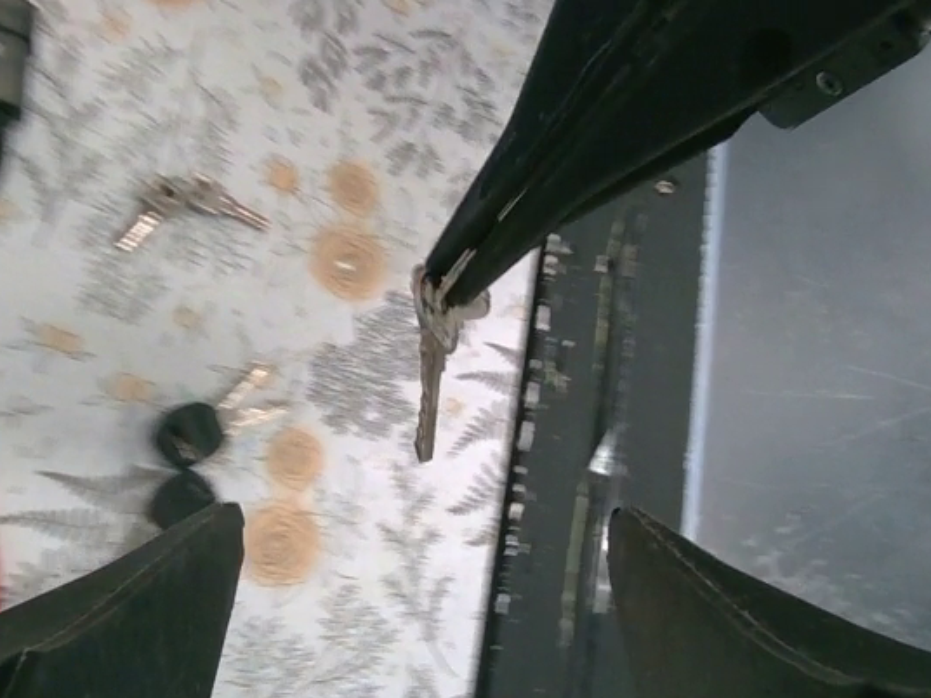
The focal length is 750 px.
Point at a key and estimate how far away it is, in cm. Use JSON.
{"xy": [164, 198], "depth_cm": 34.8}
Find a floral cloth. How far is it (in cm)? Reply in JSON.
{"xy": [332, 103], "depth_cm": 39.6}
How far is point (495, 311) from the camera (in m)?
0.42
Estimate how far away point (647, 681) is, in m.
0.12
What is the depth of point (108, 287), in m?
0.33
